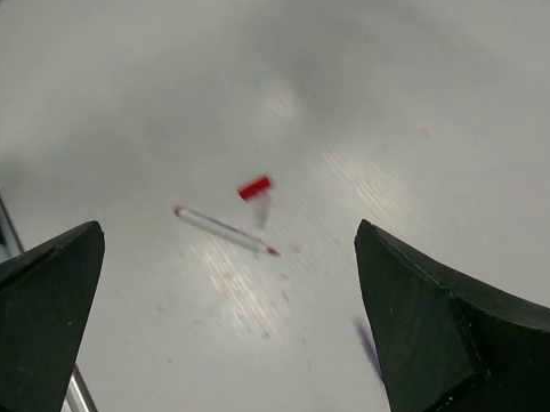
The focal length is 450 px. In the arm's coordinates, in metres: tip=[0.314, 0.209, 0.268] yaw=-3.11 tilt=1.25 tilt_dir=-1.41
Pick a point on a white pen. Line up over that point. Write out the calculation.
White pen: at (204, 223)
Going straight down, the gripper lands at: (352, 297)
Offset right in the image ≈ -0.137 m
Offset up in the image ≈ 0.074 m
Image right, in the arm's axes = (cos(yaw), sin(yaw)) = (cos(-3.11), sin(-3.11)) = (-1.000, -0.032)
Image up, in the arm's axes = (-sin(yaw), cos(yaw)) = (0.032, -1.000)
Move = offset right × image right + offset up × image up = -0.137 × (-1.000, -0.032) + 0.074 × (0.032, -1.000) = (0.139, -0.070) m
Target = tip + move = (0.314, 0.209) + (0.139, -0.070) = (0.453, 0.139) m
Distance to move = √(0.139² + (-0.070)²) = 0.156 m
Lined up to begin with (within 0.02 m)? 0.156 ≥ 0.02, so no
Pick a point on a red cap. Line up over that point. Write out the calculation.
Red cap: at (260, 185)
Going straight down, the gripper lands at: (352, 297)
Offset right in the image ≈ -0.077 m
Offset up in the image ≈ 0.105 m
Image right, in the arm's axes = (cos(yaw), sin(yaw)) = (cos(-3.11), sin(-3.11)) = (-1.000, -0.032)
Image up, in the arm's axes = (-sin(yaw), cos(yaw)) = (0.032, -1.000)
Move = offset right × image right + offset up × image up = -0.077 × (-1.000, -0.032) + 0.105 × (0.032, -1.000) = (0.080, -0.103) m
Target = tip + move = (0.314, 0.209) + (0.080, -0.103) = (0.394, 0.106) m
Distance to move = √(0.080² + (-0.103)²) = 0.130 m
Lined up to begin with (within 0.02 m)? 0.130 ≥ 0.02, so no
